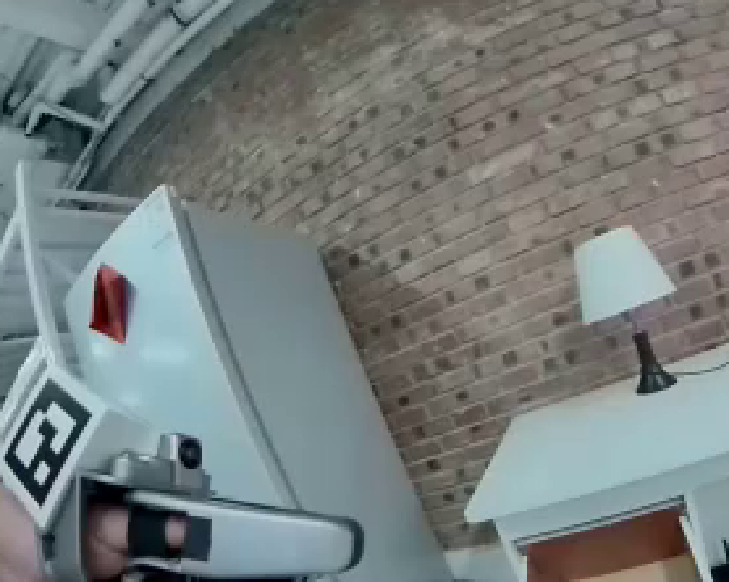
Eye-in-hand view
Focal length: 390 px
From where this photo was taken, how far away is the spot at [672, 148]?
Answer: 900 millimeters
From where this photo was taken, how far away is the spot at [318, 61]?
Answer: 1443 millimeters
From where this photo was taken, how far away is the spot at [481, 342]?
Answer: 1127 millimeters
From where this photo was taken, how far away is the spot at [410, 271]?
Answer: 1246 millimeters
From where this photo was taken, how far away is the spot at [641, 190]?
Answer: 937 millimeters
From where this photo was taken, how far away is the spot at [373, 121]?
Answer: 1329 millimeters
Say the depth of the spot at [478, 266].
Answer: 1143 millimeters
